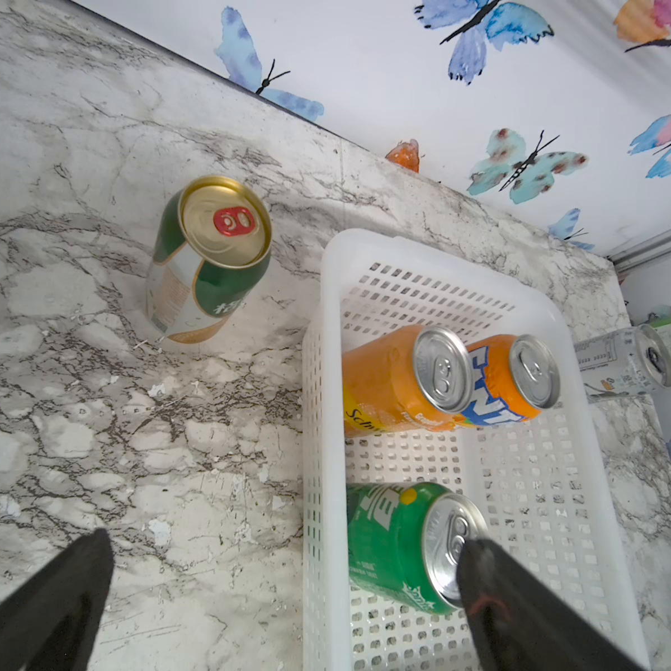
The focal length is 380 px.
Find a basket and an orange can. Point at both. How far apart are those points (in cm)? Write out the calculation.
Basket: pixel (530, 471), depth ≈ 33.3 cm
Orange can: pixel (407, 376), depth ≈ 22.7 cm
Offset in the image plane ≈ 16.8 cm
Depth offset = 33.3 - 22.7 = 10.6 cm
Straight-line distance = sqrt(offset in the image plane^2 + depth offset^2) = sqrt(16.8^2 + 10.6^2) = 19.9 cm
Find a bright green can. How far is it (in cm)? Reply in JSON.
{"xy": [410, 523], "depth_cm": 20.3}
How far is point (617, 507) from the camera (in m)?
0.49
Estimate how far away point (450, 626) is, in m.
0.32
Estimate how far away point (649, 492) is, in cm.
53.1
